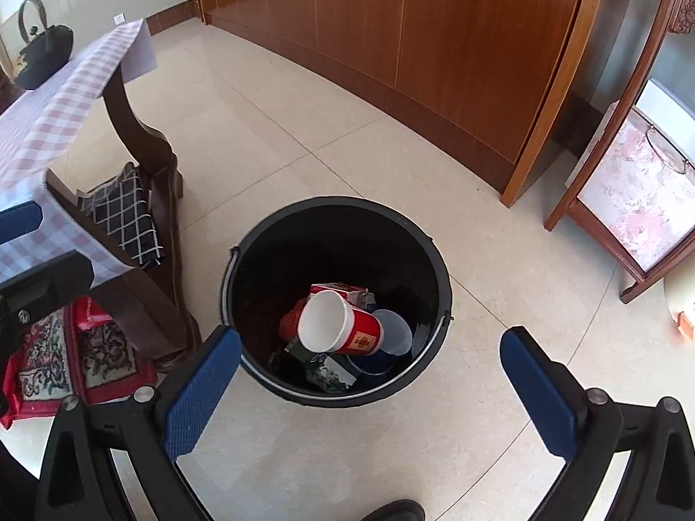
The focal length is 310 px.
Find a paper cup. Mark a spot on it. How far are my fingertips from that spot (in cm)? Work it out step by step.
Where the fingertips would meet: pixel (372, 323), depth ≈ 12.9 cm
Paper cup: pixel (331, 326), depth ≈ 31.3 cm
Forward = object depth − fingertip depth = 31.3 − 12.9 = 18.4 cm
Right of the fingertips ≈ -4.2 cm
Down from the fingertips ≈ 5.5 cm
Distance = √(forward² + right² + down²) = √(18.4² + (-4.2)² + 5.5²) = 19.7 cm
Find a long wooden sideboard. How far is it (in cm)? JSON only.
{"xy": [460, 11], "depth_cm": 48.6}
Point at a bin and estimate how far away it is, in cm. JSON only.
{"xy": [356, 242], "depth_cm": 42.3}
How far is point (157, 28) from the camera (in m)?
1.684
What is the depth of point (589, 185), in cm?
54.6
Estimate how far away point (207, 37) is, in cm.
142.2
